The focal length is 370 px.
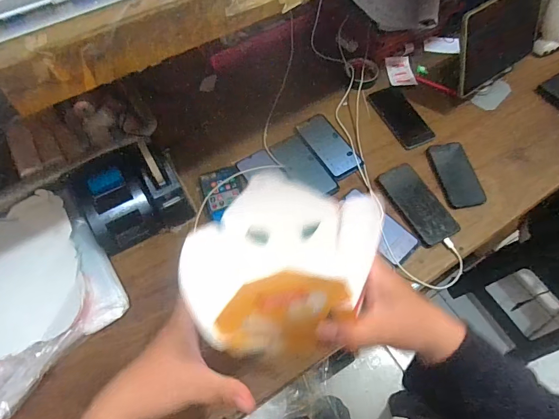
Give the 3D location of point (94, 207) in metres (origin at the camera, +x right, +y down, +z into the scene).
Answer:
(-0.323, -0.004, 0.655)

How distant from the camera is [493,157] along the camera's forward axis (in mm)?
769

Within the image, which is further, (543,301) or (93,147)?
(543,301)

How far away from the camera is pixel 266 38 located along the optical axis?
84.8cm

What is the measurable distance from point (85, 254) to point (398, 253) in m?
0.546

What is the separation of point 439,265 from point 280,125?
419 millimetres

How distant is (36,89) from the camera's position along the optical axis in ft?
1.245

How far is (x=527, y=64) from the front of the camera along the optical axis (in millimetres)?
872

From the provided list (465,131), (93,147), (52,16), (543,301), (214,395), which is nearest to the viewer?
(214,395)

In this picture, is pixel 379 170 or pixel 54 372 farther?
pixel 379 170

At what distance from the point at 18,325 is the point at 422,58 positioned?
3.174 feet

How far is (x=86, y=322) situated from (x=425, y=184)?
25.46 inches

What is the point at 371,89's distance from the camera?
0.835 metres

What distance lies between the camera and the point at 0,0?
35.9 centimetres

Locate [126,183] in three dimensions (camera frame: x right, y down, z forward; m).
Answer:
(-0.274, -0.047, 0.669)

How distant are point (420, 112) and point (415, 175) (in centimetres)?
16.7

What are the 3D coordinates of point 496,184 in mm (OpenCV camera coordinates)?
(433, -50, 747)

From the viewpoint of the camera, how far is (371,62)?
84.5 centimetres

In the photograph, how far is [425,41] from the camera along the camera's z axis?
3.016 feet

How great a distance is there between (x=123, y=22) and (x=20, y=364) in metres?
0.510

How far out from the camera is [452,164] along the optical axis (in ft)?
2.457

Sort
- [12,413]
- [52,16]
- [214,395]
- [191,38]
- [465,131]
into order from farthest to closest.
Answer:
[465,131] → [12,413] → [191,38] → [52,16] → [214,395]

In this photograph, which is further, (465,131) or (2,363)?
(465,131)
